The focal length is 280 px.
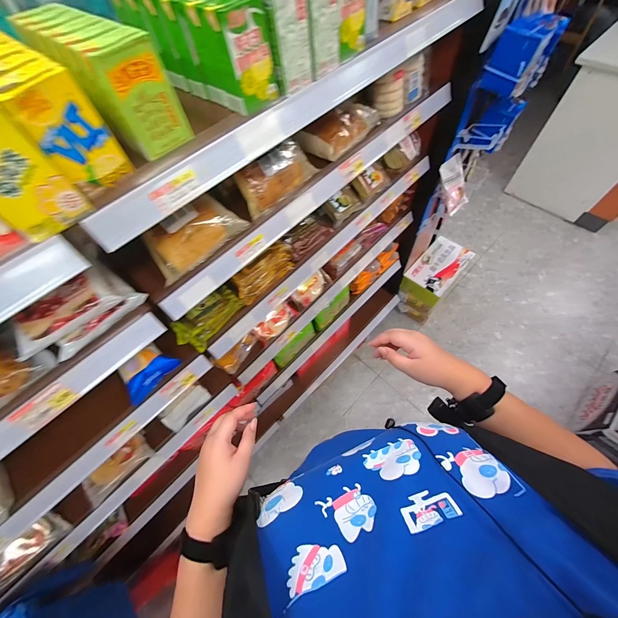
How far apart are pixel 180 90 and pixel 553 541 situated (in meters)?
0.674

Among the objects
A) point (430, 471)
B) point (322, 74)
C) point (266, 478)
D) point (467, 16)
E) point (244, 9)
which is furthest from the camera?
point (266, 478)

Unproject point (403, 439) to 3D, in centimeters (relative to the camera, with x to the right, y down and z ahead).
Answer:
(10.9, 15.0, 32.6)

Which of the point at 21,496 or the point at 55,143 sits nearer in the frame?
the point at 55,143

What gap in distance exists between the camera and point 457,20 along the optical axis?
24.57 inches

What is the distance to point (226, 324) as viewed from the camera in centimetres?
64.4

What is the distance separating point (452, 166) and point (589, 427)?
3.831 ft

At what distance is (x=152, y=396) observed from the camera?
58.5cm

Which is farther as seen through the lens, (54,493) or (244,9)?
(54,493)

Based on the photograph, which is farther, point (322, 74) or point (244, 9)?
point (322, 74)

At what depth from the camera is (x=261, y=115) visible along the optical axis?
398 mm

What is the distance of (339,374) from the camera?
4.793 ft

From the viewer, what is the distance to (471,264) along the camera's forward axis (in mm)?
1736

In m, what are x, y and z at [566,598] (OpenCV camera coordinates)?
(0.149, 0.168, 0.164)

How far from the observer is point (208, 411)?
2.603ft

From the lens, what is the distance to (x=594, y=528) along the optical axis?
19.1 centimetres

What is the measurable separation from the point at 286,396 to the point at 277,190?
1.012m

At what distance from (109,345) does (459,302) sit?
1.671 meters

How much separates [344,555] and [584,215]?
244.1 cm

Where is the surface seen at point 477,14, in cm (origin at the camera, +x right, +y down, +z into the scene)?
(37.5, -65.6, 63.0)

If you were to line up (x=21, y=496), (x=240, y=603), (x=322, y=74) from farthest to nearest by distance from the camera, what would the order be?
(x=21, y=496) > (x=322, y=74) > (x=240, y=603)

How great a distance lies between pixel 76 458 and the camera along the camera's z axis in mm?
560

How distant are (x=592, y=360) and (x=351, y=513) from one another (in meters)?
1.703
